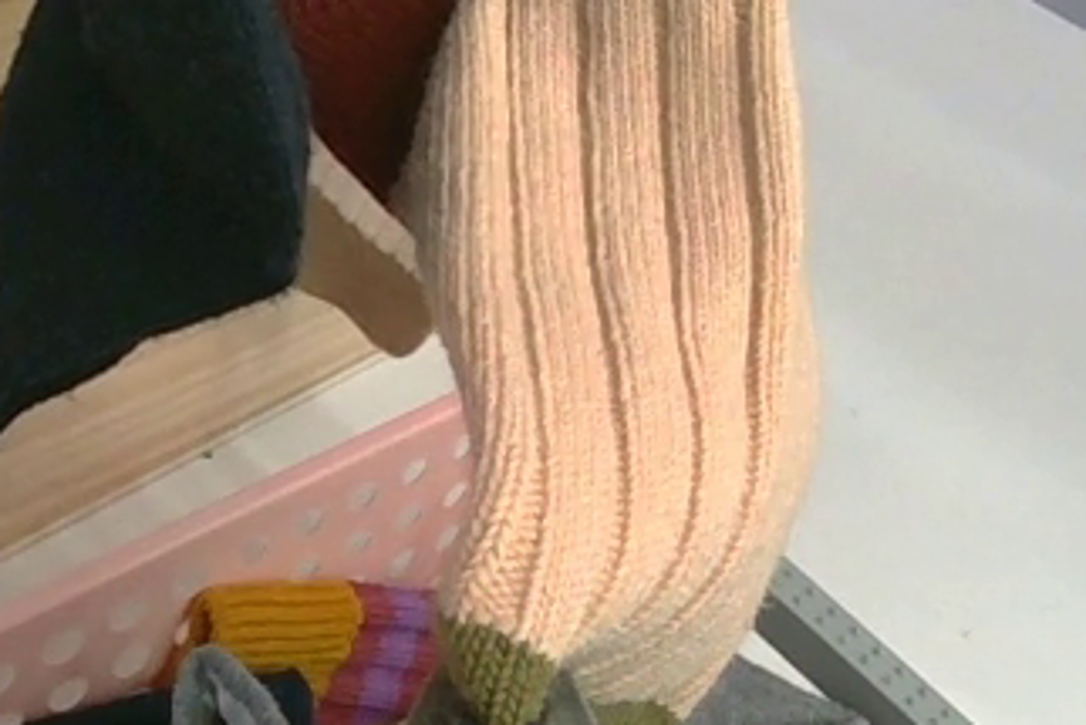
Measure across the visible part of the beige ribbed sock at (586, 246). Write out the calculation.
Physical size ≈ 4.1 cm
Edge pixels: (423, 249), (801, 243)
Apparent size = √((801 − 423)² + (249 − 243)²) = 378 px
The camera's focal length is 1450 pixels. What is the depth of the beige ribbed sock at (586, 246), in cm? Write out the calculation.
Distance from the camera = focal length × physical size / apparent size = 1450 × 4.1 / 378 = 15.7 cm
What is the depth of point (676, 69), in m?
0.162
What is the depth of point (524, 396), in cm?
14.1
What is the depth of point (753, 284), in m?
0.154
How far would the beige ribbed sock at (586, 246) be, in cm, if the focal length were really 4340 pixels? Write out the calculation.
Distance from the camera = focal length × physical size / apparent size = 4340 × 4.1 / 378 = 47.1 cm
